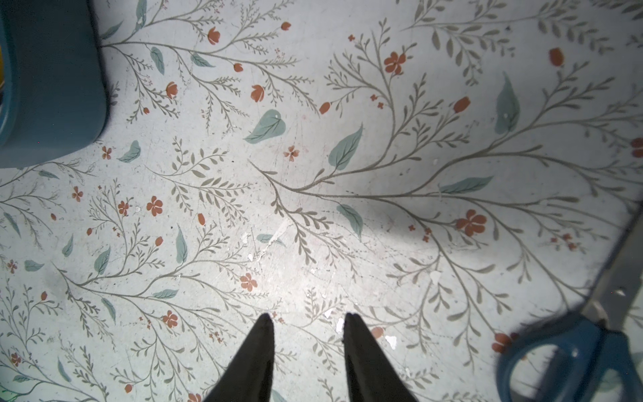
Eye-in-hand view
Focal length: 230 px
Seen in this image, does the teal storage box at <54, 95> lie left or right of the gripper?

Left.

Could you work out how the blue-handled scissors at <577, 363> must move to reach the teal storage box at <54, 95>, in terms of the camera's left/right, up/down and forward/back?

Left 13 inches / up 6 inches / forward 1 inch.

